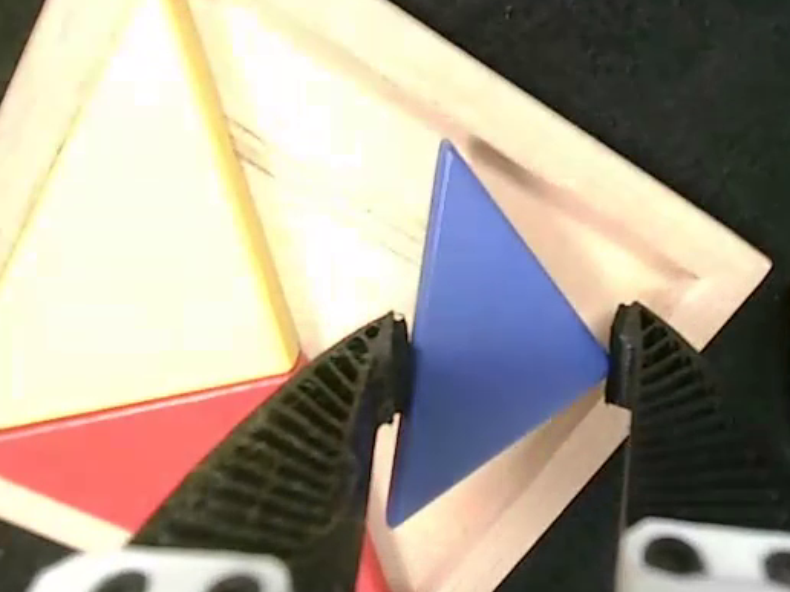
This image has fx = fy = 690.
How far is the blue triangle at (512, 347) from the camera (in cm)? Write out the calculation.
True size ~ 3.4 cm
Endpoints: (413, 334), (605, 360)
Size in pixels = sqrt((605 - 413)**2 + (360 - 334)**2) = 194 px
Distance from the camera = focal length * true size / size in pixels = 690 * 3.4 / 194 = 12.1 cm
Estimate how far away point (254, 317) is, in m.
0.13
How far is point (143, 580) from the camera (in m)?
0.07
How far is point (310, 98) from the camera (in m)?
0.12
